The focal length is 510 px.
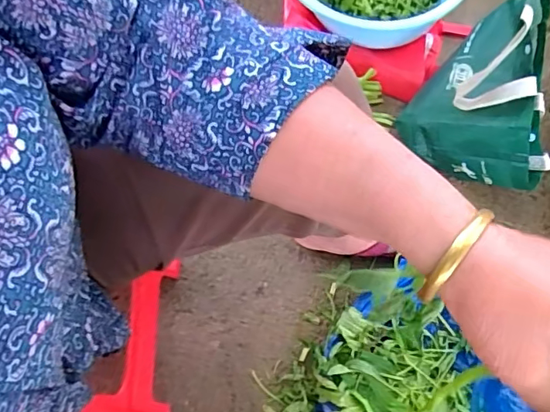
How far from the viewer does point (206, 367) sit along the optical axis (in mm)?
742

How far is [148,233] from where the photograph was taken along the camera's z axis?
0.40m

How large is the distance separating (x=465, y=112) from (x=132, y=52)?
534 millimetres

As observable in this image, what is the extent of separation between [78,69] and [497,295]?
22.6 cm

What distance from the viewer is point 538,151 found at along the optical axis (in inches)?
25.35

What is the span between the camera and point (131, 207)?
0.39 meters

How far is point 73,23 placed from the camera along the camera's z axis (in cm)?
25.4

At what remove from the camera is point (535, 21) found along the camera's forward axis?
2.012ft

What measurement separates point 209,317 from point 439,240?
585 mm

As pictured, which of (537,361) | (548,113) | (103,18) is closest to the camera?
(537,361)

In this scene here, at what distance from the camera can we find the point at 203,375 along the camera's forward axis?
73.8 cm

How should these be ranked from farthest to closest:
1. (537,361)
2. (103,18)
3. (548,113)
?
(548,113)
(103,18)
(537,361)

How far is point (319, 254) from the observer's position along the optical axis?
2.548ft

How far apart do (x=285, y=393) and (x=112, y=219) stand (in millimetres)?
421

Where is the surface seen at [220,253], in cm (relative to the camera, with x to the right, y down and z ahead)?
(-7.2, 7.4, 79.9)

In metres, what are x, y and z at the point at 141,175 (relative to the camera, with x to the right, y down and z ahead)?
(-0.083, -0.018, 0.366)

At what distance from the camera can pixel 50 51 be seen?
0.26m

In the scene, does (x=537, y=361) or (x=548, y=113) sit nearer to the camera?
(x=537, y=361)

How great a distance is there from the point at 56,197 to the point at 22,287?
0.136 ft

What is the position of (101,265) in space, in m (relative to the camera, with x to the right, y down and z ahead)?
(-0.127, 0.048, 0.431)

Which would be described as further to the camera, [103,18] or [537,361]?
[103,18]

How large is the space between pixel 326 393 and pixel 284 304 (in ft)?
0.49
